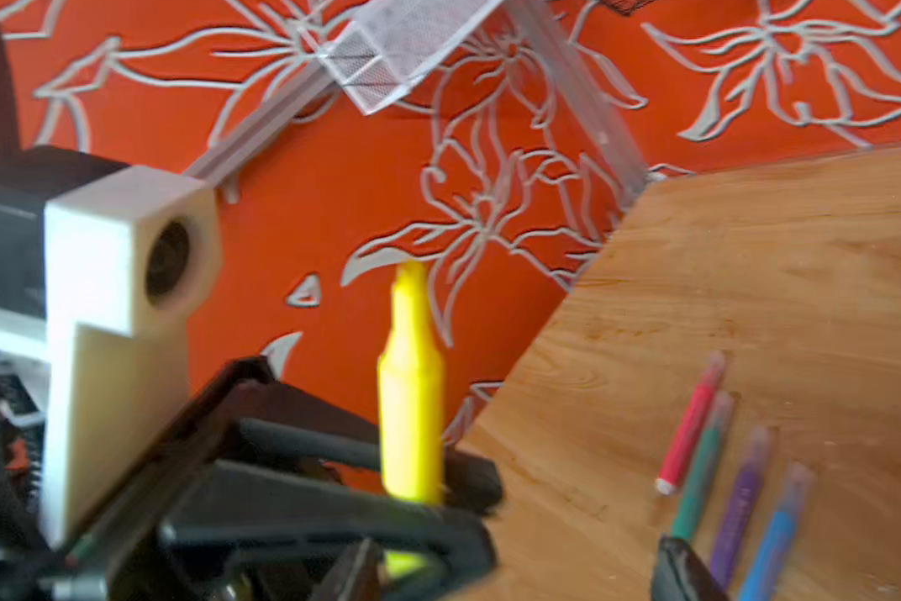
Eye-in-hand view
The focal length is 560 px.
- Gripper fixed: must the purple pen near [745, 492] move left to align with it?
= yes
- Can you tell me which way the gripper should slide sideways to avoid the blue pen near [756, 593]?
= left
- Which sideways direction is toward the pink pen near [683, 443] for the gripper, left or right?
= right
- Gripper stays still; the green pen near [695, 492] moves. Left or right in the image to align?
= left
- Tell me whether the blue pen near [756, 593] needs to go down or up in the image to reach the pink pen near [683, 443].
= up
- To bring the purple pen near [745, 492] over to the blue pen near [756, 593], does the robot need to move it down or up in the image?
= down
